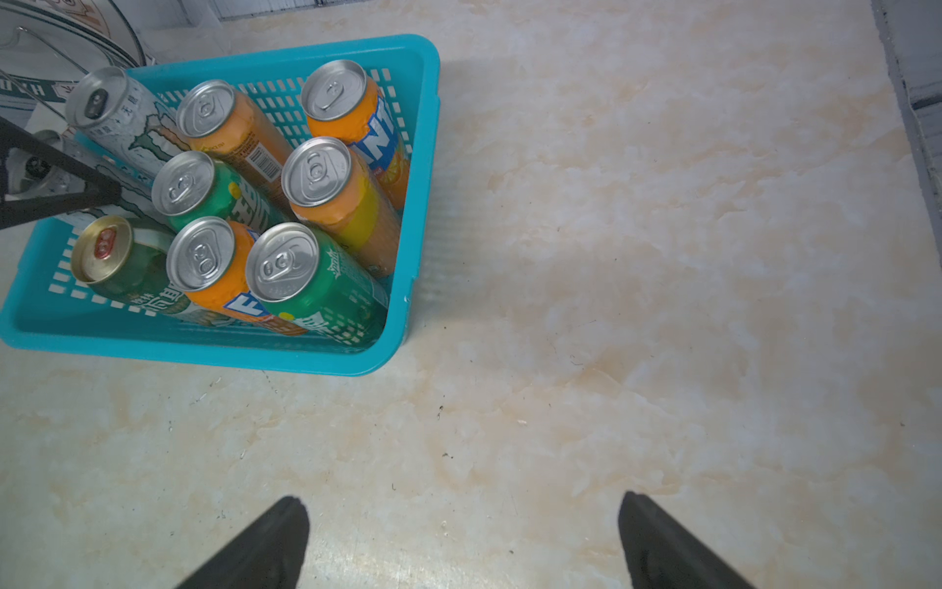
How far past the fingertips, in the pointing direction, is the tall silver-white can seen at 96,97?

Around 22.7 centimetres.

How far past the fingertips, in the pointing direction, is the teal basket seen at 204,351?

Around 12.9 centimetres.

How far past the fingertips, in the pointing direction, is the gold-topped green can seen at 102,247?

Around 18.2 centimetres.

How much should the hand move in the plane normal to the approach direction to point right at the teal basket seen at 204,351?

18.2 centimetres to the left / 3.7 centimetres down.

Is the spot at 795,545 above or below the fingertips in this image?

Below.

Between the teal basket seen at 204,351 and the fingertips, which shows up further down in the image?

The fingertips.

